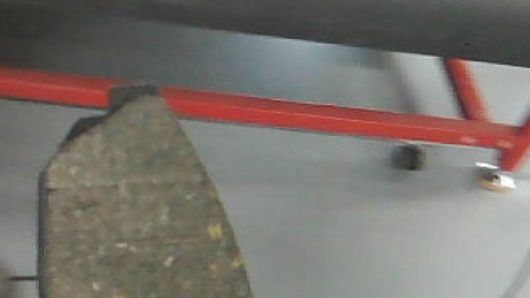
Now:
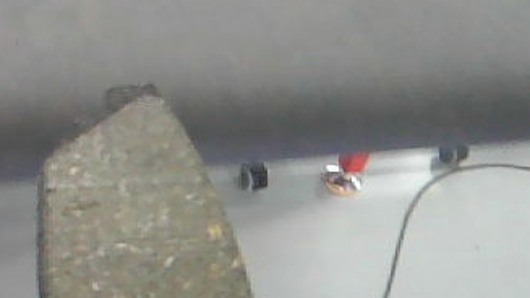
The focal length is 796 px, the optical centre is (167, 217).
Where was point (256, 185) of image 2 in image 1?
[409, 167]
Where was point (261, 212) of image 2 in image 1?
[408, 192]
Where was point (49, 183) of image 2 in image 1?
moved
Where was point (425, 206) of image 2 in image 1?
out of view
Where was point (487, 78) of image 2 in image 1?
out of view
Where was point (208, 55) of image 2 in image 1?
out of view
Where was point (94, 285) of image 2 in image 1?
moved
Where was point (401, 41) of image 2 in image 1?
out of view
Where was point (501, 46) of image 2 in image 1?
out of view
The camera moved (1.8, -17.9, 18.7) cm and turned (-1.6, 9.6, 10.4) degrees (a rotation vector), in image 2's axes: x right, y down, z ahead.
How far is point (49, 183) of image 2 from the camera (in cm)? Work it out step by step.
Same point in image 1: it moved, so can't triangulate
Estimated depth ≈ 13.7 cm
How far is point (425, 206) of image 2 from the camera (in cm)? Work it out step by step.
Same point in image 1: out of view, so can't triangulate
Estimated depth ≈ 186.9 cm
